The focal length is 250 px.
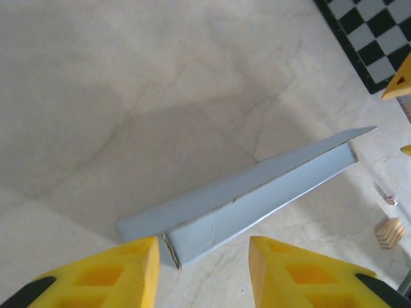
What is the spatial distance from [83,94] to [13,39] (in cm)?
8.6

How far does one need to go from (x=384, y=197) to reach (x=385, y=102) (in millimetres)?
241

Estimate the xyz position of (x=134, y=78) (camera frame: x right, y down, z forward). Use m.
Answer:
(-0.083, -0.093, 0.306)

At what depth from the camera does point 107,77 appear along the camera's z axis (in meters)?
0.292

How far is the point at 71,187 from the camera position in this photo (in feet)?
0.796

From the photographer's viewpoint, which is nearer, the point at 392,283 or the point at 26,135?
the point at 26,135

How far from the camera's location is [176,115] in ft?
1.042

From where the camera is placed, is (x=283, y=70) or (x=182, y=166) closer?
(x=182, y=166)

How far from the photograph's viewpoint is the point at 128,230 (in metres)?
0.245

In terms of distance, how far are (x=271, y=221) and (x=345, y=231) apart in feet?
0.480

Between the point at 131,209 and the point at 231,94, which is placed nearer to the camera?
the point at 131,209

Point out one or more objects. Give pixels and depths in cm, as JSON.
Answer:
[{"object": "box", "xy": [257, 192], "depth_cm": 17.1}]

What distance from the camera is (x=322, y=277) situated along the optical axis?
0.225 ft

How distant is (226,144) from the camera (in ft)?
1.109

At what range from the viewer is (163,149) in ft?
0.972

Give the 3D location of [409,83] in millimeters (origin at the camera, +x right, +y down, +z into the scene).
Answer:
(156, -54, 188)

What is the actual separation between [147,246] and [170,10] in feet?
1.229

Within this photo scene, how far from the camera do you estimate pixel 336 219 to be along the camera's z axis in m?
0.389
